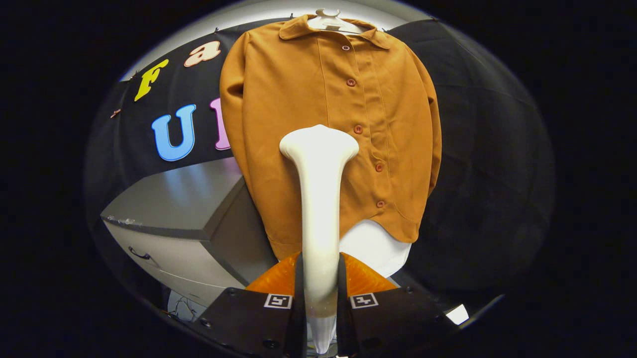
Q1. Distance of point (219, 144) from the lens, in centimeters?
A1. Approximately 67.7 centimeters

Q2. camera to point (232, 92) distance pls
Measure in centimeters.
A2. Approximately 19.5 centimeters

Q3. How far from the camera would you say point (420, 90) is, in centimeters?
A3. Approximately 24.7 centimeters

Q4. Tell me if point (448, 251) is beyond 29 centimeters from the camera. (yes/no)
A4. Yes

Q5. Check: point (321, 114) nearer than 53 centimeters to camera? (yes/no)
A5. Yes

